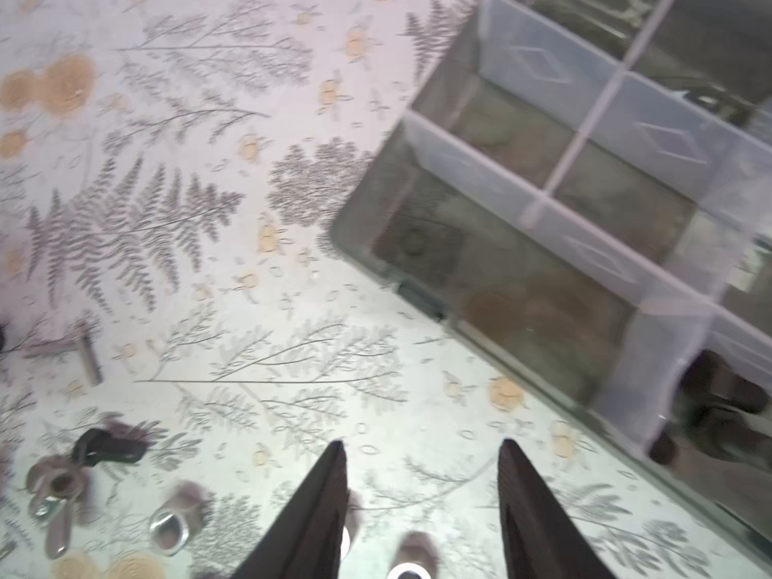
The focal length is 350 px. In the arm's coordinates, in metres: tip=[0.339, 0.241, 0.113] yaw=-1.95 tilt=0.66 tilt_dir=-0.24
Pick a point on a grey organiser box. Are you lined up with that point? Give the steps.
Grey organiser box: at (627, 197)
Going straight down, the gripper lands at: (443, 400)
Gap right in the image ≈ 0.105 m
Gap up in the image ≈ 0.106 m
Image right, in the arm's axes = (cos(yaw), sin(yaw)) = (cos(-1.95), sin(-1.95)) = (-0.370, -0.929)
Image up, in the arm's axes = (-sin(yaw), cos(yaw)) = (0.929, -0.370)
Move = gap right × image right + gap up × image up = 0.105 × (-0.370, -0.929) + 0.106 × (0.929, -0.370) = (0.060, -0.137) m
New position = tip + move = (0.339, 0.241) + (0.060, -0.137) = (0.399, 0.104) m
Length of the move = √(0.060² + (-0.137)²) = 0.150 m
Lined up (within 0.02 m)? 0.150 ≥ 0.02, so no
